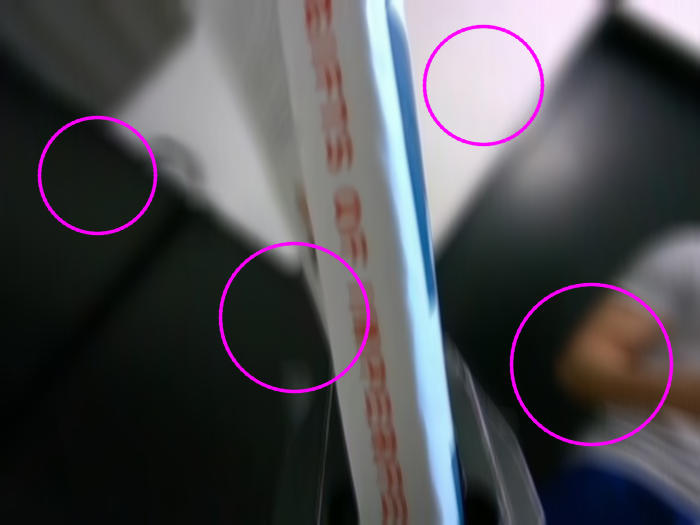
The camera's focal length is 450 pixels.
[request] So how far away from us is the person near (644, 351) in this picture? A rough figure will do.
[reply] Estimated at 65 centimetres.
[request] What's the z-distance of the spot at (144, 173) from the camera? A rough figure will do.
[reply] 82 centimetres or so.
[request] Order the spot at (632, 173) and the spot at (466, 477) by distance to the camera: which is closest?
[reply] The nearer one is the spot at (466, 477).
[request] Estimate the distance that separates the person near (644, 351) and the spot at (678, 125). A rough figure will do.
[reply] Somewhere around 55 centimetres.
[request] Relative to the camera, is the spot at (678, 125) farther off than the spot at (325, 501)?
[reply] yes
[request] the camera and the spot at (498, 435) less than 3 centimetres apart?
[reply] no
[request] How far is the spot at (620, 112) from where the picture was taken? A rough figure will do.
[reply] It's about 92 centimetres away.
